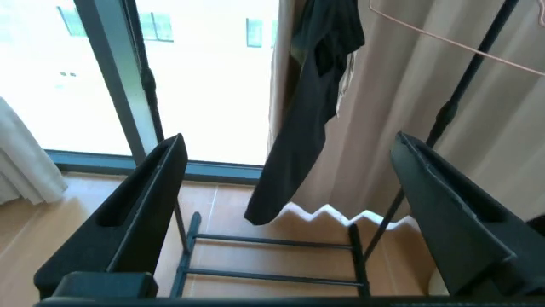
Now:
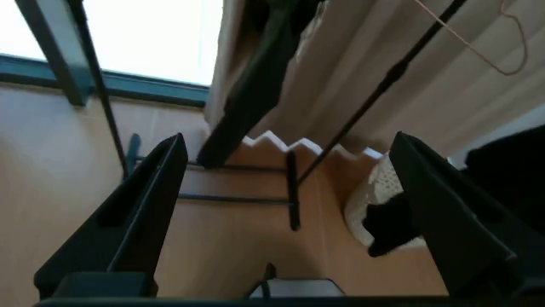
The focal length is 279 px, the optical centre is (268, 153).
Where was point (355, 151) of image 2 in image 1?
hidden
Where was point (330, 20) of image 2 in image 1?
[370, 82]
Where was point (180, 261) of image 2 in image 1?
out of view
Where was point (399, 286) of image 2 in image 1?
out of view
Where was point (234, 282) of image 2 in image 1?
out of view
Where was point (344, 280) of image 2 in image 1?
out of view
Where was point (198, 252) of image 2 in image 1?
out of view
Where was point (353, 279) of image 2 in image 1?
out of view
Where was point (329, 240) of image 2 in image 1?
out of view
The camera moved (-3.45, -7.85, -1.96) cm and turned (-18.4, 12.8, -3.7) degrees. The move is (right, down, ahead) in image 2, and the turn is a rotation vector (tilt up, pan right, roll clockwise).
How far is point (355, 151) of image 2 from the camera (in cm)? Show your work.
Match in image 1: hidden, so can't triangulate
Depth ≈ 143.9 cm
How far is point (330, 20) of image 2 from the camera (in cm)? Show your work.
Match in image 1: (370, 82)
Lens distortion: small
Without the rotation = (370, 82) rotated by (18.4, -12.8, 3.7) degrees = (320, -12)
Parallax in y = -12 - 20 = -32 px
Pixels from centre = -12 - 153 = -165 px
Depth = (focal length * move down - pixels from centre * move ahead) / parallax = (279 * (-7.85) - (-165) * (-1.96)) / (-32) = (-2190.15 - 323.4) / (-32) = -2513.55 / (-32) = 78.5 cm
